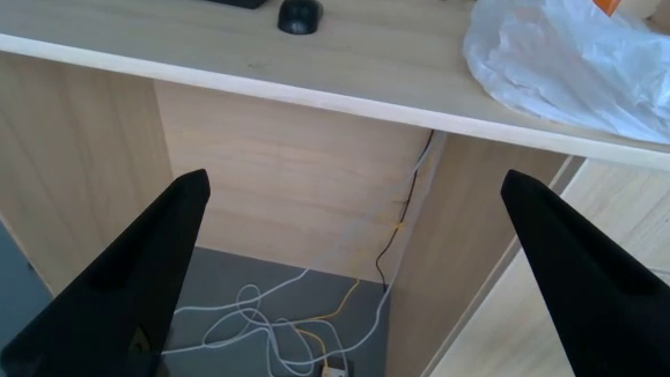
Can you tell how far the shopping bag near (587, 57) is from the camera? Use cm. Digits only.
32.0
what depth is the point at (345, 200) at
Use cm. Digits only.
107.6
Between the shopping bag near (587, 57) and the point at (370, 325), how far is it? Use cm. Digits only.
101.0
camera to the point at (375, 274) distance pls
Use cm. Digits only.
125.3
